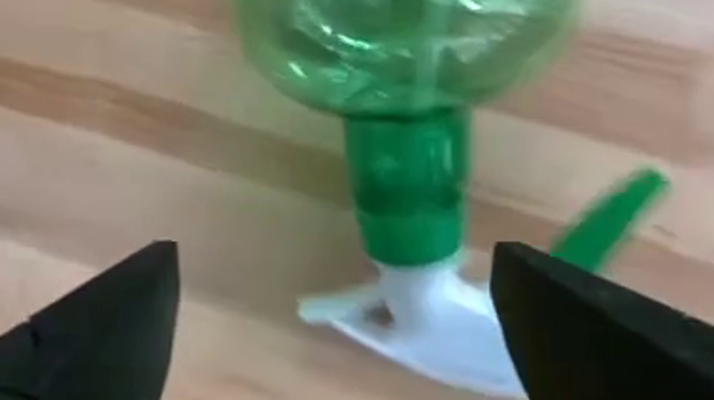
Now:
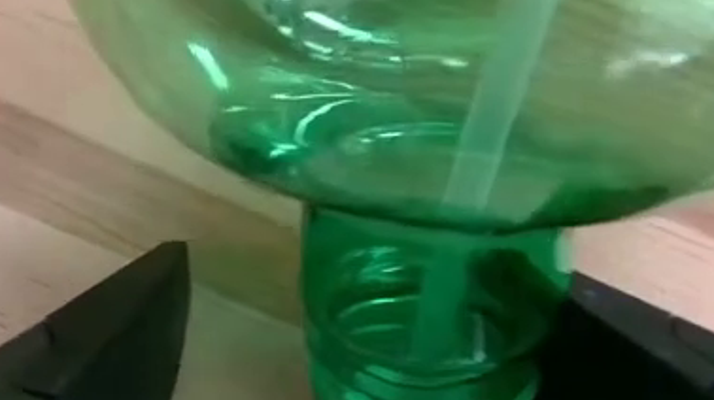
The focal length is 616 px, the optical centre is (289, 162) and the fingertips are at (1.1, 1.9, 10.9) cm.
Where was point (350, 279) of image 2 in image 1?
[373, 149]
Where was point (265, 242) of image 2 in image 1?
[323, 162]
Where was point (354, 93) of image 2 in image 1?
[364, 75]
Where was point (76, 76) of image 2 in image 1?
[206, 81]
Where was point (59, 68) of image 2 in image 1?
[196, 78]
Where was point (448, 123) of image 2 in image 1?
[413, 88]
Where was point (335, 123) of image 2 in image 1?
[358, 88]
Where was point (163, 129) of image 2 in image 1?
[287, 97]
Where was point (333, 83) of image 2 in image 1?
[354, 72]
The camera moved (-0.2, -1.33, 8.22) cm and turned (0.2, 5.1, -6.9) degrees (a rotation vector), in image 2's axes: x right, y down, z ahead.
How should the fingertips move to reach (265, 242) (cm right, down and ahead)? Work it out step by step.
Same point in image 1: (323, 162)
Lens distortion: small
Without the rotation = (323, 162) rotated by (-0.2, -5.1, 6.9) degrees = (268, 165)
Shift in y = 165 - 242 = -77 px
Pixels from centre = 165 - 162 = 3 px
Depth = (focal length * move down - pixels from centre * move ahead) / shift = (616 * (-1.33) - 3 * 8.22) / (-77) = (-819.28 - 24.66) / (-77) = -843.94 / (-77) = 11.0 cm
Right of the camera = (x - centre x) * depth / focal length = (265 - 289) * 11.0 / 616 = -0.4 cm
Down from the camera = (y - centre y) * depth / focal length = (242 - 162) * 11.0 / 616 = 1.4 cm
From the fingertips = (right, down, depth) - fingertips = (-0.4, 1.4, 11.0) - (1.1, 1.9, 10.9) = (-1.5, -0.5, 0.1) cm
Would closing now pinch that exact spot? yes
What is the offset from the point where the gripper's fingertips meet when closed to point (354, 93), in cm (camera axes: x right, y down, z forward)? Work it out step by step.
Same point in image 1: (364, 75)
Lens distortion: small
Without the rotation = (364, 75) rotated by (-0.2, -5.1, 6.9) degrees = (319, 84)
Shift in x = 319 - 354 = -35 px
Pixels from centre = 319 - 289 = 30 px
Depth = (focal length * move right - pixels from centre * move ahead) / shift = (616 * (-0.2) - 30 * 8.22) / (-35) = (-123.2 - 246.6) / (-35) = -369.8 / (-35) = 10.6 cm
Right of the camera = (x - centre x) * depth / focal length = (354 - 289) * 10.6 / 616 = 1.1 cm
Down from the camera = (y - centre y) * depth / focal length = (93 - 162) * 10.6 / 616 = -1.2 cm
From the fingertips = (right, down, depth) - fingertips = (1.1, -1.2, 10.6) - (1.1, 1.9, 10.9) = (0.0, -3.1, -0.3) cm
Would closing now pinch that exact spot? no
